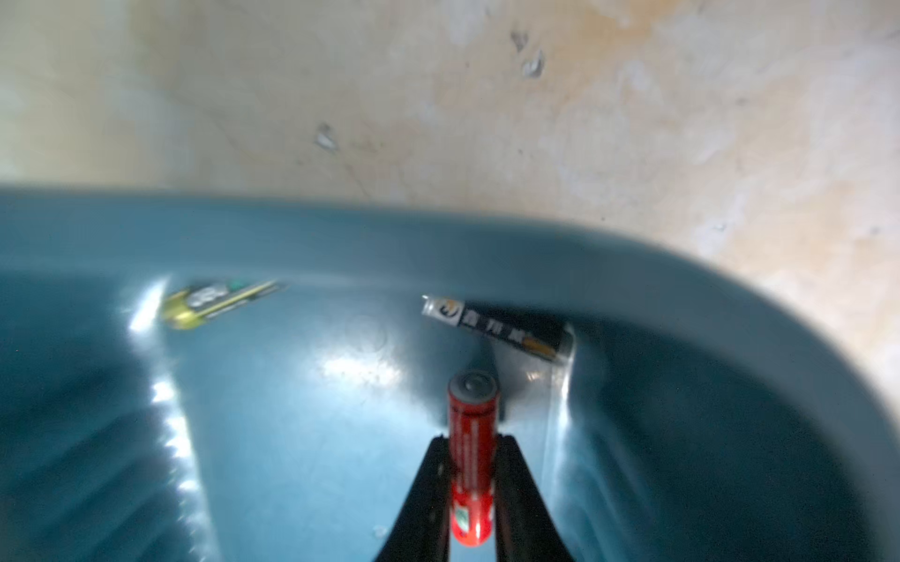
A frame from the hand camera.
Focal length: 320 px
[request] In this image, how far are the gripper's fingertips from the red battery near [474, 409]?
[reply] 2.8 centimeters
